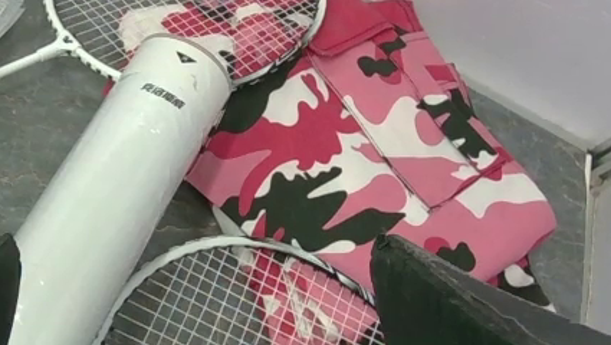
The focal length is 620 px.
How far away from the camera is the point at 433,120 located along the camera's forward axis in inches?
21.19

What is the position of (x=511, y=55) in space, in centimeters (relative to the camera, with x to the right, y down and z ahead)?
(18.8, -11.0, 62.2)

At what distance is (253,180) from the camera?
427 mm

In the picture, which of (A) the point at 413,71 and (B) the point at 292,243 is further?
(A) the point at 413,71

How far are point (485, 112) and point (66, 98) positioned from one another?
1.237ft

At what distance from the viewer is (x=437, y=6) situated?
600 mm

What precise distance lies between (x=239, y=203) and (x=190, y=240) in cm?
4.5

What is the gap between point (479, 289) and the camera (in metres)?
0.112

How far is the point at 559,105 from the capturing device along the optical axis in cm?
65.0

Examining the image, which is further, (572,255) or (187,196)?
(572,255)

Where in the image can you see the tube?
(98, 246)

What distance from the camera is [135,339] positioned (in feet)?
1.226

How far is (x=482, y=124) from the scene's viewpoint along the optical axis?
594 millimetres

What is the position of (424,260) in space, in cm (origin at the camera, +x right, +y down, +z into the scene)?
(2.3, 1.7, 12.7)

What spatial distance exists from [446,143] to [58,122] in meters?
0.309

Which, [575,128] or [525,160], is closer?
[525,160]

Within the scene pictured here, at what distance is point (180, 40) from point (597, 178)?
46.0 centimetres

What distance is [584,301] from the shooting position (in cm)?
57.1
